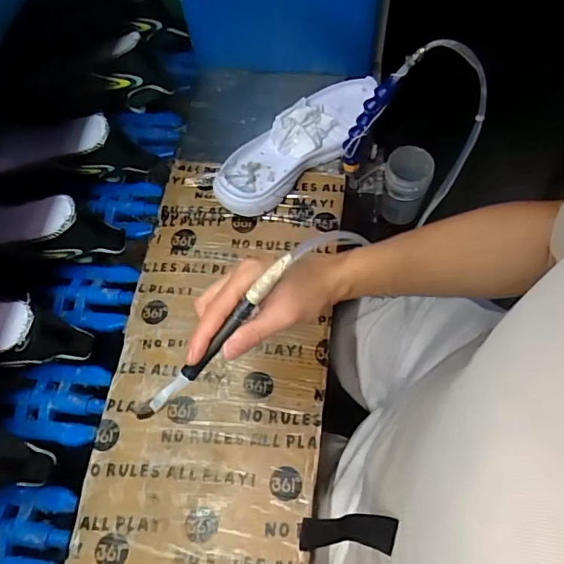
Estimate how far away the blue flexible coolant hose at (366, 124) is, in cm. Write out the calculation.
Edges: (392, 75), (344, 169)
Actual size ≈ 13.9 cm
Size in pixels = √((392 − 344)² + (169 − 75)²) = 106 px
Focal length ≈ 500 px
Distance from the camera = focal length × actual size / size in pixels = 500 × 13.9 / 106 = 65.6 cm
